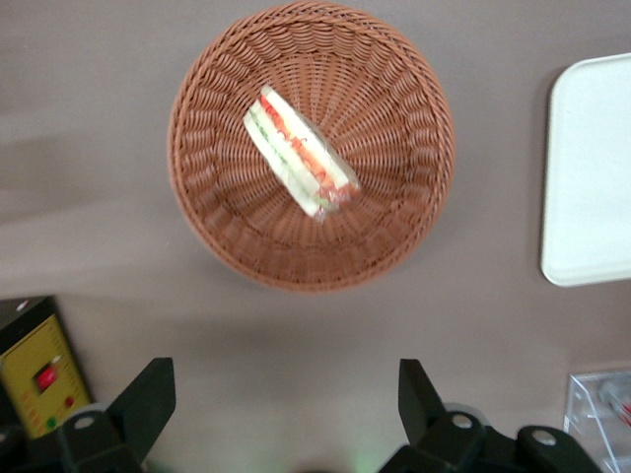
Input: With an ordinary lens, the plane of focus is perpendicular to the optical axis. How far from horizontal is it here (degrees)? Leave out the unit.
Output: 19
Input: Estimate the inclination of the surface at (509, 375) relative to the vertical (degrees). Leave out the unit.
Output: 90
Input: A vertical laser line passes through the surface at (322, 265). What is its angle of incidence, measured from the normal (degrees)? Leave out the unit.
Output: 56
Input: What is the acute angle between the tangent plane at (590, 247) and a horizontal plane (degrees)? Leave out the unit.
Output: 0
